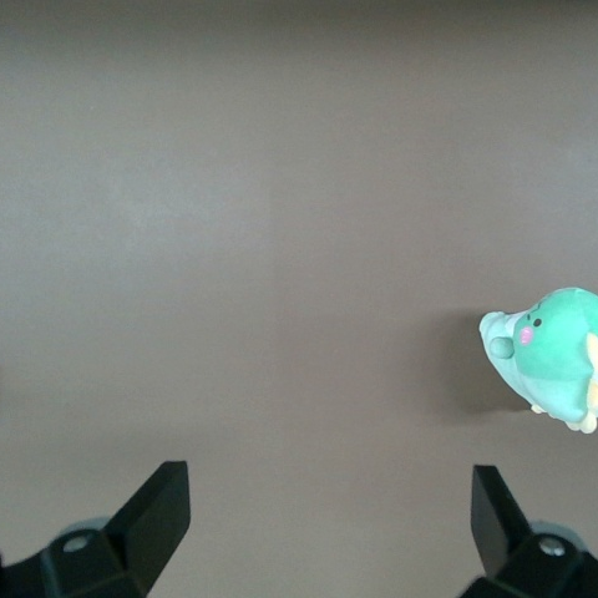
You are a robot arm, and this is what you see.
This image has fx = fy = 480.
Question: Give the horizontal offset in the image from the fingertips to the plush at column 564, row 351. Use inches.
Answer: Right: 7.4in

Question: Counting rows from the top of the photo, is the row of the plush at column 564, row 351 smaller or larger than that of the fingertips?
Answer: Smaller

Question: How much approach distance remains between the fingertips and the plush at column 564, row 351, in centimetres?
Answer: Roughly 25.6cm

